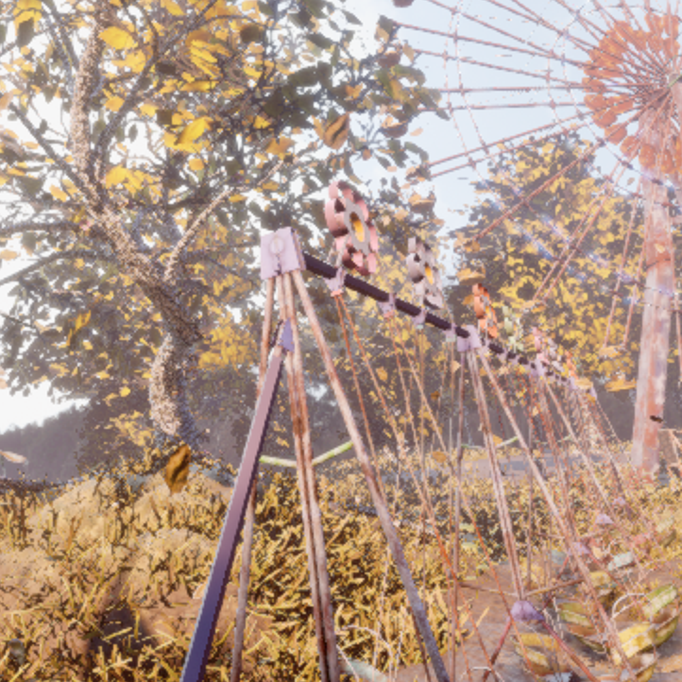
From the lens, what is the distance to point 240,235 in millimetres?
57066

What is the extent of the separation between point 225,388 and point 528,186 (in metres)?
44.9

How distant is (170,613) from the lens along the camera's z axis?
43.4 feet

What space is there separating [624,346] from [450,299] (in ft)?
51.3

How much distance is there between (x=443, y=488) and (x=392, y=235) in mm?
26892

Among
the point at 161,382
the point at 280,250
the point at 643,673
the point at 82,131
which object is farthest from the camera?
the point at 161,382

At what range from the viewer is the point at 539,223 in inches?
2895

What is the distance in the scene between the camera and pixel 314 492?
5.09 meters

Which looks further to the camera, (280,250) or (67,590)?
(67,590)

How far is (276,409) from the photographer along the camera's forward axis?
188ft

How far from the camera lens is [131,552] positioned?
13687 mm

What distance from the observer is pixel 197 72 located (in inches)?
804

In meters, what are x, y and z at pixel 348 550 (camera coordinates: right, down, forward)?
(0.14, 5.43, 16.34)

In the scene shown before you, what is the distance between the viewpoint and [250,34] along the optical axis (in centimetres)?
1534

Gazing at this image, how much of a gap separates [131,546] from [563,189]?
232 ft

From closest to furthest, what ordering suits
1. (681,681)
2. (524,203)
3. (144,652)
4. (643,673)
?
(643,673), (681,681), (144,652), (524,203)

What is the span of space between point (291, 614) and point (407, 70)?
1536 cm

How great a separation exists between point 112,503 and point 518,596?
11.9 metres

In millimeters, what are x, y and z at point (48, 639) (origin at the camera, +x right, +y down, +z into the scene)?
(-5861, 5883, 12235)

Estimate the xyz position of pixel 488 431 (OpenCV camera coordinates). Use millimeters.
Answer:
(2447, 1483, 10462)

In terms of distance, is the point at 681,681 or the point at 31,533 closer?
the point at 681,681

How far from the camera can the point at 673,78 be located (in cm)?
4315
